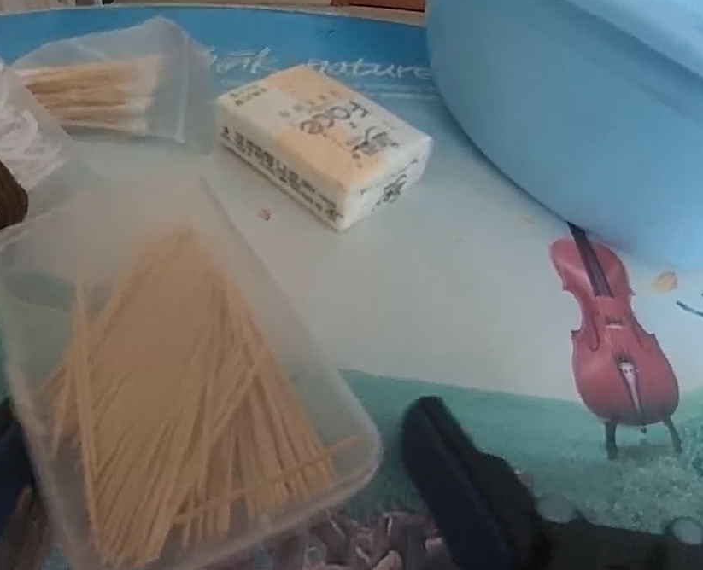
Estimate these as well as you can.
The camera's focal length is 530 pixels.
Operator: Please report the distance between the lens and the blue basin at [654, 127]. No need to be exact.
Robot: Maybe 13 cm.
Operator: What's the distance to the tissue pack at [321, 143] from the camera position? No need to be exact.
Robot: About 16 cm.
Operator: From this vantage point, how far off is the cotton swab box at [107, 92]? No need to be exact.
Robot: Close to 18 cm.
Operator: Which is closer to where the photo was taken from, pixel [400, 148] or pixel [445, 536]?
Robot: Closer: pixel [445, 536]
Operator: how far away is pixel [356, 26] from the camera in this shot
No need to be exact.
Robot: 28 cm from the camera.
